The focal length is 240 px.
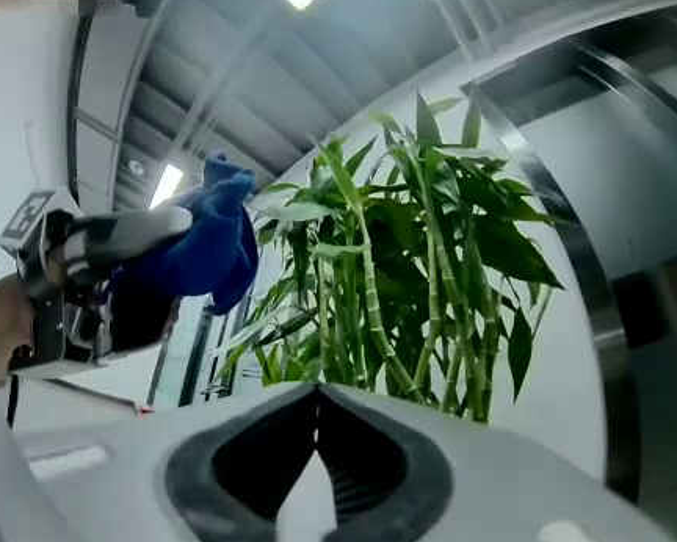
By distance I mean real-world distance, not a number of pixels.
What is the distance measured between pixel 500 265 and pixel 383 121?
1.486 feet

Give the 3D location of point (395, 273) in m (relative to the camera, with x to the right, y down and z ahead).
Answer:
(0.105, 0.004, 0.429)

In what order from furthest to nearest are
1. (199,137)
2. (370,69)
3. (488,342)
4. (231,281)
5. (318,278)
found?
(199,137) > (370,69) > (318,278) > (488,342) > (231,281)

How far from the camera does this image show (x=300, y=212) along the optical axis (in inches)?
12.39

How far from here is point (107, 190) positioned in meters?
2.262

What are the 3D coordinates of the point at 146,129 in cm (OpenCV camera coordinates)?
(-213.2, -160.8, 191.3)

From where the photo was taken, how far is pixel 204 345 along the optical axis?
7.311ft

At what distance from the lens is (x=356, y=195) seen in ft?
1.228

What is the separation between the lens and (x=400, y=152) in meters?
0.391

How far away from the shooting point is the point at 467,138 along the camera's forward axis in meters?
0.376

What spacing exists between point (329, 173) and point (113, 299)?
407 millimetres

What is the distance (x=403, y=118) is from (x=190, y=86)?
197.1 cm

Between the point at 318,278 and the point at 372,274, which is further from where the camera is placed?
the point at 318,278

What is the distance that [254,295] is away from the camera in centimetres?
185.2

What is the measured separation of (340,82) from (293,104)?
1.554 feet

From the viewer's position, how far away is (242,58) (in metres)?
1.454

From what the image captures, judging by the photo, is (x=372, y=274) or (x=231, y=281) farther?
(x=372, y=274)

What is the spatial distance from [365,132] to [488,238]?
159.0cm

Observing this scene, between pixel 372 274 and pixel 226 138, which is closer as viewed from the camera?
pixel 372 274

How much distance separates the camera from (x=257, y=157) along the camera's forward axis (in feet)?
7.800

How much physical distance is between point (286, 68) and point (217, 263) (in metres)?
2.222

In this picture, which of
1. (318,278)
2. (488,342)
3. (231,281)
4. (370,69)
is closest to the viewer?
(231,281)

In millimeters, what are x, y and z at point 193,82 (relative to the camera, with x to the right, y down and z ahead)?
(-1313, -1765, 1590)
